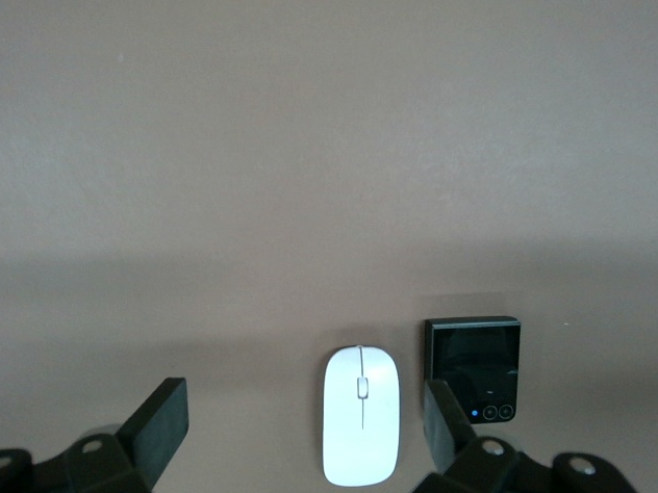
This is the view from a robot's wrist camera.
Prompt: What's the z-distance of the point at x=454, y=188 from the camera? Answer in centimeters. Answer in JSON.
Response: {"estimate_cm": 30.9}

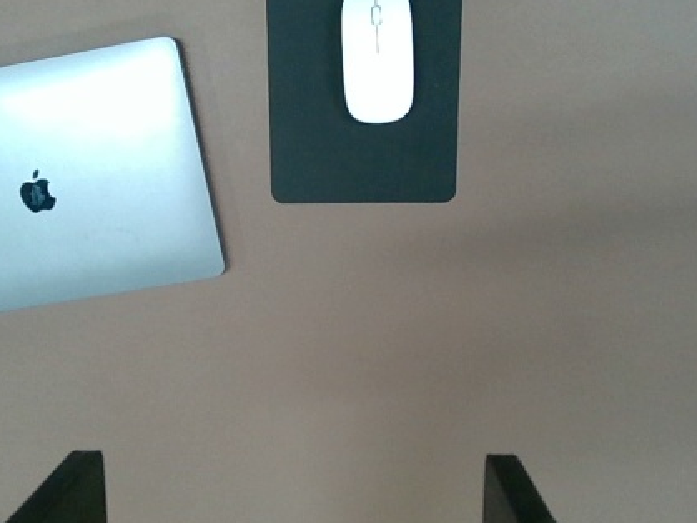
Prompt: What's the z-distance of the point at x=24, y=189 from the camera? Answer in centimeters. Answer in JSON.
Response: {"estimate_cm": 56.6}

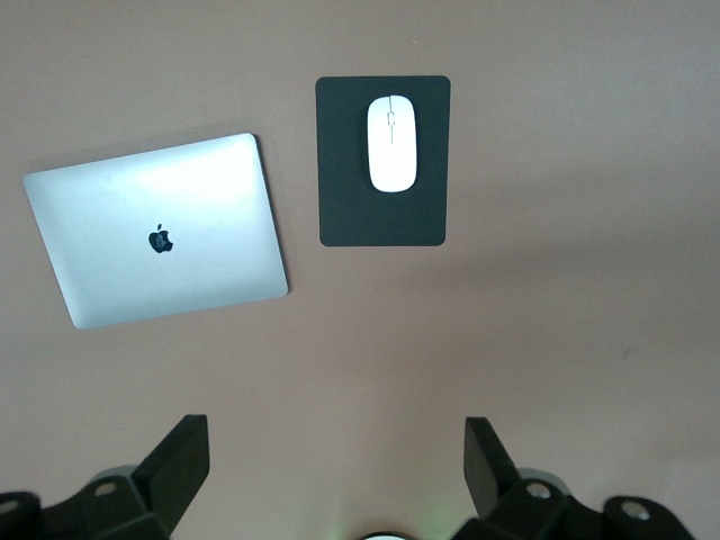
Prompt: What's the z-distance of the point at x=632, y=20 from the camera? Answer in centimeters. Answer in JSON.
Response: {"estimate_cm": 51.3}

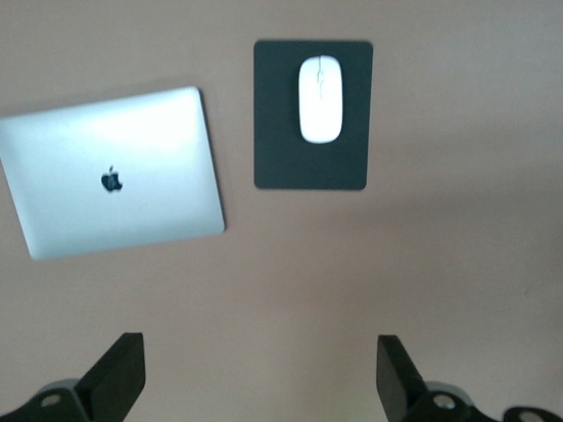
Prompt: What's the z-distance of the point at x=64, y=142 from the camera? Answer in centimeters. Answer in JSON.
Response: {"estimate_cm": 57.2}

